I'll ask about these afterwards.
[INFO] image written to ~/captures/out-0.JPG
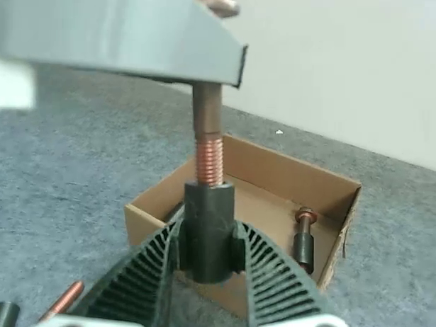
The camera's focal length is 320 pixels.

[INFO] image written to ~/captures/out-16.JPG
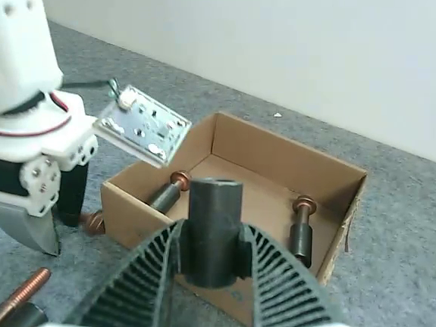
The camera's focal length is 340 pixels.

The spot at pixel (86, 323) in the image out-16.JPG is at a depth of 7.7 cm.
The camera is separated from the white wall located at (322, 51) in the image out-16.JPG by 42.8 cm.
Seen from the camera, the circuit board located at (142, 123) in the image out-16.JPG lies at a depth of 17.3 cm.
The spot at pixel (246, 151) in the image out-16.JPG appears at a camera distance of 34.3 cm.
